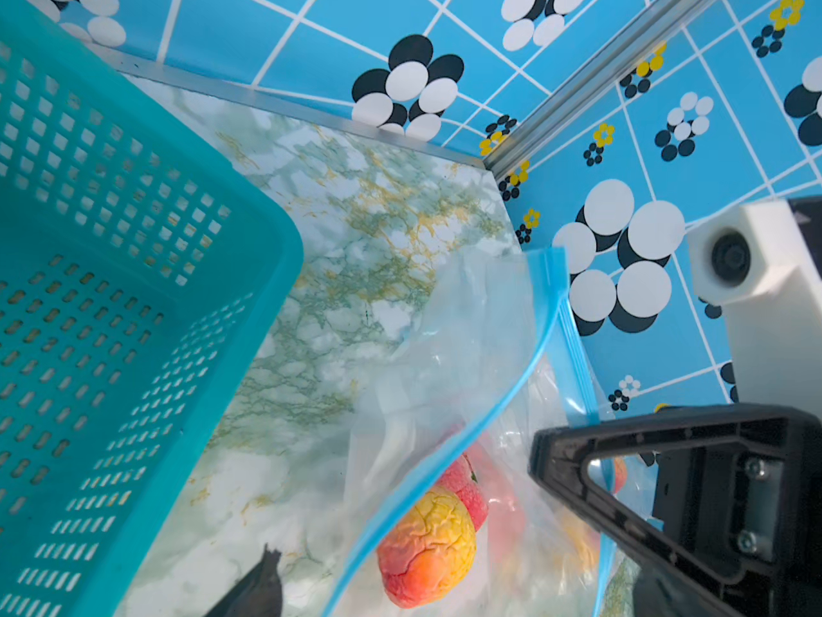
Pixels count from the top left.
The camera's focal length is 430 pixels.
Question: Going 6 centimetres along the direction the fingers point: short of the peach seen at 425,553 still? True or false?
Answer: true

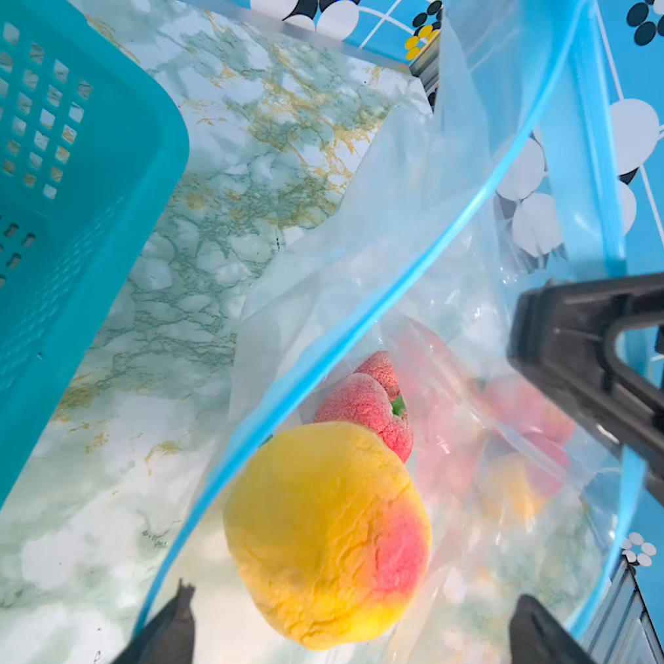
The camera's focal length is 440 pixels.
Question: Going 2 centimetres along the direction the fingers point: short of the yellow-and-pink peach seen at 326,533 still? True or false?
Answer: true

